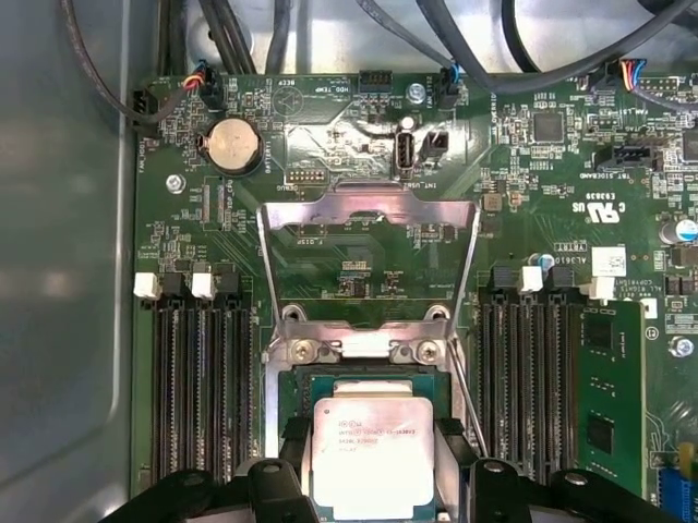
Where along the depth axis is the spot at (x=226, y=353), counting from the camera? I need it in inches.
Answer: Approx. 6.5 in.
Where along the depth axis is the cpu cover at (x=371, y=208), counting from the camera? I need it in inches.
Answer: Approx. 6.6 in.
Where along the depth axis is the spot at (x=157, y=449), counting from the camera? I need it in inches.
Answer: Approx. 6.4 in.
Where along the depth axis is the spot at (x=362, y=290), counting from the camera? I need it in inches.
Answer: Approx. 6.6 in.
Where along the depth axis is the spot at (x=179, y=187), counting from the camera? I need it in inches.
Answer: Approx. 6.6 in.
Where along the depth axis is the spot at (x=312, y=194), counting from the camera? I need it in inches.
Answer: Approx. 6.6 in.
